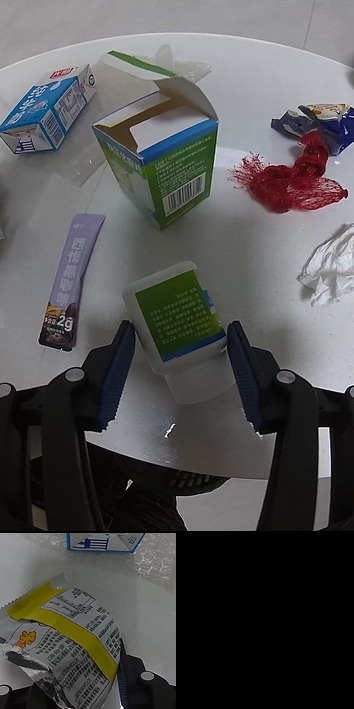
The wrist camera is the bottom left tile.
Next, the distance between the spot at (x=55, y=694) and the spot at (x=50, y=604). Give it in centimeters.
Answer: 5.4 cm
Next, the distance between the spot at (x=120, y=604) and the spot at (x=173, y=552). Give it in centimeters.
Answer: 9.1 cm
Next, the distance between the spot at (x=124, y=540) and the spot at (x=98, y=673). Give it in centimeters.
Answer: 11.0 cm
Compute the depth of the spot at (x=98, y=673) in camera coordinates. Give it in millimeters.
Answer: 79 mm
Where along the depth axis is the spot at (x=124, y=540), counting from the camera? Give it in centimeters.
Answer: 13.1 cm
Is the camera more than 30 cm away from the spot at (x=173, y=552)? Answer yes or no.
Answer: no
